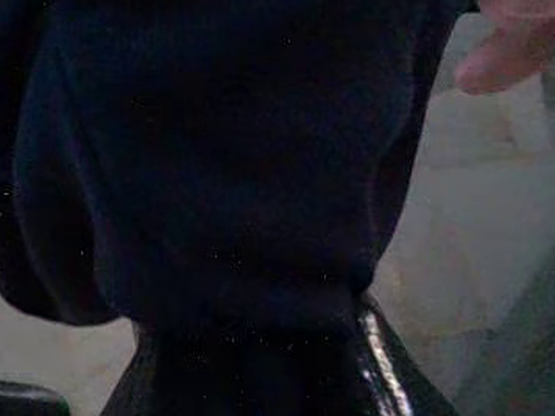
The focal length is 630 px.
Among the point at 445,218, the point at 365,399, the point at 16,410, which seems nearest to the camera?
the point at 365,399

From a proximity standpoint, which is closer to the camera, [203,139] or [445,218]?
[203,139]

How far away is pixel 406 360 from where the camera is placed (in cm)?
6.7

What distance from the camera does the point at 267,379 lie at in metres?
0.062

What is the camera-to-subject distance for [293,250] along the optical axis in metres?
0.064

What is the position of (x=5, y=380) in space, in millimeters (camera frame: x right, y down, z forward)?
(-302, 193, 657)

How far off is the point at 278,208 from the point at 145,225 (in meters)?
0.014

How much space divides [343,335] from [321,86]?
1.00 inches

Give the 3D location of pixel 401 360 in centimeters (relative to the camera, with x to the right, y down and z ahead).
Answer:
(1.3, 1.6, 6.6)

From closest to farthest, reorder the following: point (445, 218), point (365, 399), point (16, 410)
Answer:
point (365, 399) < point (16, 410) < point (445, 218)

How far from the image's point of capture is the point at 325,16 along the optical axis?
0.207ft

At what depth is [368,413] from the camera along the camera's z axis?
0.061m

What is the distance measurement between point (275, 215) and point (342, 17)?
0.021 meters

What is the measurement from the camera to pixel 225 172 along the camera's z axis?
0.208 ft

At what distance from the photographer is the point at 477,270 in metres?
0.834

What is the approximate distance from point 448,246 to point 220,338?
808 millimetres

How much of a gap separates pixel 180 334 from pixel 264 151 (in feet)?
0.068

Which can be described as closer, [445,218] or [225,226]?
[225,226]

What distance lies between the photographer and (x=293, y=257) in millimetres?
64

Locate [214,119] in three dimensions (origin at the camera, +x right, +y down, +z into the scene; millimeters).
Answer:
(-6, -9, 63)

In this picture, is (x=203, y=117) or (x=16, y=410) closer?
(x=203, y=117)

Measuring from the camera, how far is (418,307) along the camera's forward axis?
800 millimetres
